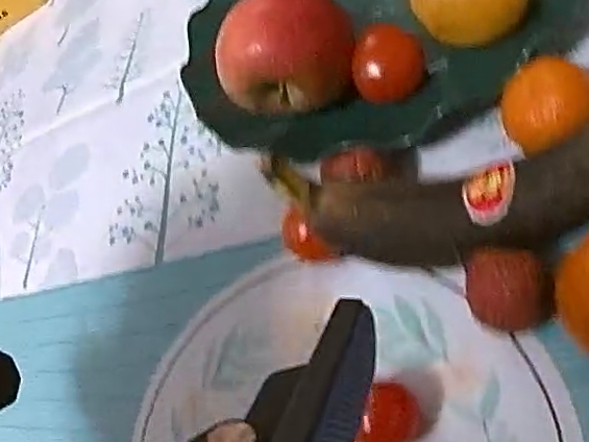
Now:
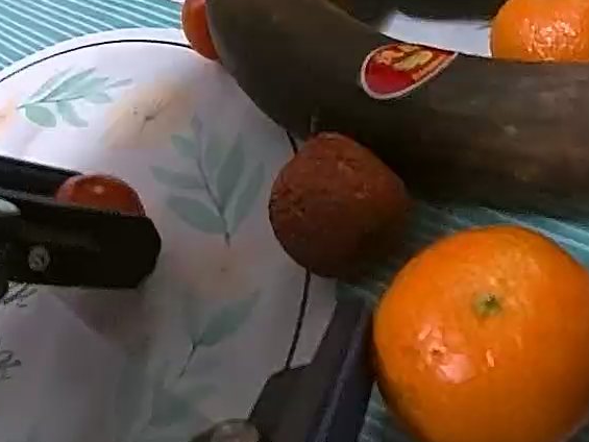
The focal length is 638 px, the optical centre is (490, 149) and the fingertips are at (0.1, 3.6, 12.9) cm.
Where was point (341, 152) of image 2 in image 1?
[497, 263]
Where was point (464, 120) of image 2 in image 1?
[548, 201]
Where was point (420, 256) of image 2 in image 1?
[561, 279]
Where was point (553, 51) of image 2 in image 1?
[558, 124]
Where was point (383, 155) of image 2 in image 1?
[513, 246]
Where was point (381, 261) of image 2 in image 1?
[549, 298]
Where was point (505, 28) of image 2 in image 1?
[519, 127]
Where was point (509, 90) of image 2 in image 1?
[560, 168]
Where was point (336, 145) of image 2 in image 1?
[490, 261]
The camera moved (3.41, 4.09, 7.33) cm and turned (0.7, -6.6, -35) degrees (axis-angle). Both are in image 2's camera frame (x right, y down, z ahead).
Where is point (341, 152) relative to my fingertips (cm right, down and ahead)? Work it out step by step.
Same point in image 1: (497, 263)
Lens distortion: small
Corrected for the turn = (497, 263) rotated by (-0.7, 6.6, 35) degrees = (497, 276)
Disparity in x = 497 - 341 = 156 px
Pixels from centre = 497 - 490 = 7 px
Depth = (focal length * move right - pixels from centre * move ahead) / disparity = (638 * 3.41 - 7 * 7.33) / 156 = (2175.58 - 51.31) / 156 = 2124.27 / 156 = 13.6 cm
Right of the camera = (x - centre x) * depth / focal length = (341 - 490) * 13.6 / 638 = -3.2 cm
Down from the camera = (y - centre y) * depth / focal length = (152 - 149) * 13.6 / 638 = 0.1 cm
From the fingertips = (right, down, depth) - fingertips = (-3.2, 0.1, 13.6) - (0.1, 3.6, 12.9) = (-3.3, -3.5, 0.7) cm
Is that point where the fingertips would close? no
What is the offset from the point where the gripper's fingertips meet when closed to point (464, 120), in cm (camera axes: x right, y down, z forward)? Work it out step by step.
Same point in image 1: (548, 201)
Lens distortion: small
Corrected for the turn = (548, 201) rotated by (-0.7, 6.6, 35) degrees = (575, 255)
Disparity in y = 255 - 120 = 135 px
Pixels from centre = 255 - 149 = 106 px
Depth = (focal length * move down - pixels from centre * move ahead) / disparity = (638 * 4.09 - 106 * 7.33) / 135 = (2609.42 - 776.98) / 135 = 1832.44 / 135 = 13.6 cm
Right of the camera = (x - centre x) * depth / focal length = (464 - 490) * 13.6 / 638 = -0.6 cm
Down from the camera = (y - centre y) * depth / focal length = (120 - 149) * 13.6 / 638 = -0.6 cm
From the fingertips = (right, down, depth) - fingertips = (-0.6, -0.6, 13.6) - (0.1, 3.6, 12.9) = (-0.7, -4.2, 0.7) cm
Is that point where the fingertips would close? no
